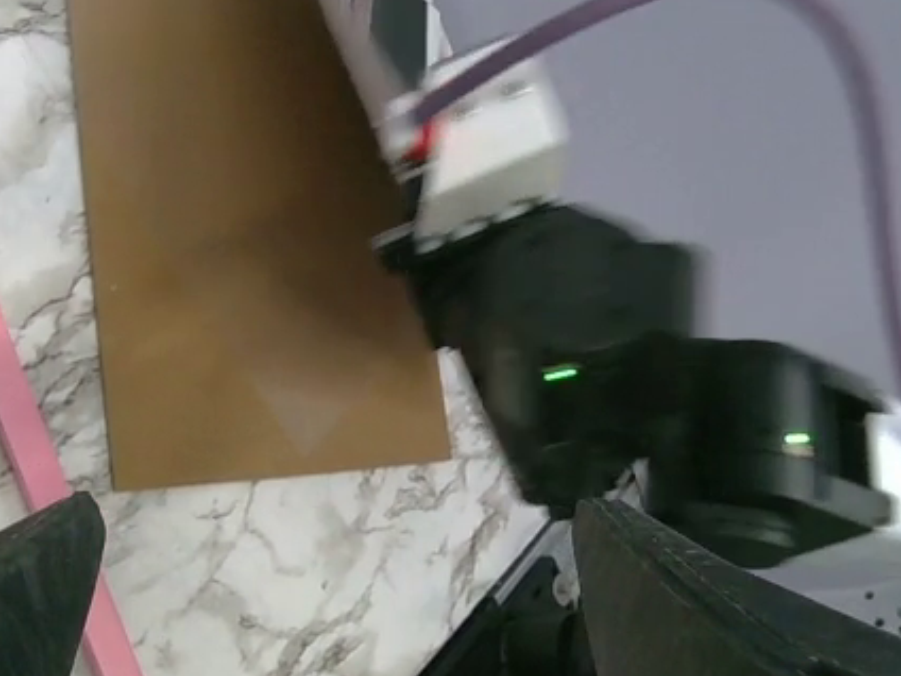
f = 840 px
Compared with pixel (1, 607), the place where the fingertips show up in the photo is higher.
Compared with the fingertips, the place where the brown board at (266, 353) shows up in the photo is higher.
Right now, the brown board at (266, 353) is 419mm from the gripper tips.
